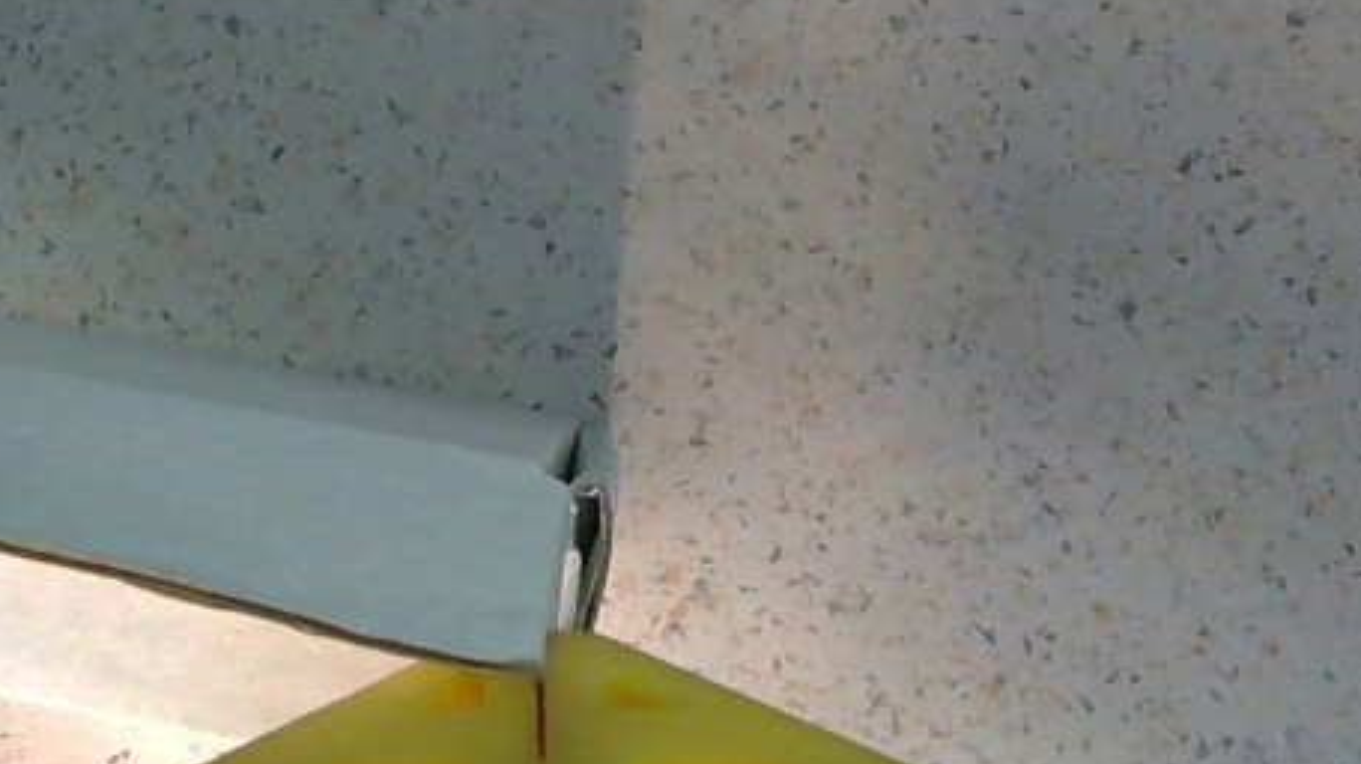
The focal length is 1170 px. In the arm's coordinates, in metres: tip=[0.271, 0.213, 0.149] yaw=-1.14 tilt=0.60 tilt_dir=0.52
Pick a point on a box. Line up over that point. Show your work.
Box: pixel (168, 496)
Where the gripper would land: (582, 538)
Error right in the picture ≈ -0.032 m
Error up in the picture ≈ 0.016 m
Picture right, in the arm's axes = (cos(yaw), sin(yaw)) = (cos(-1.14), sin(-1.14)) = (0.418, -0.909)
Picture up, in the arm's axes = (-sin(yaw), cos(yaw)) = (0.909, 0.418)
Move = error right × picture right + error up × picture up = -0.032 × (0.418, -0.909) + 0.016 × (0.909, 0.418) = (0.001, 0.036) m
Goal = tip + move = (0.271, 0.213) + (0.001, 0.036) = (0.272, 0.249) m
Length of the move = √(0.001² + 0.036²) = 0.036 m
Lined up before the move (within 0.02 m)? 0.036 ≥ 0.02, so no
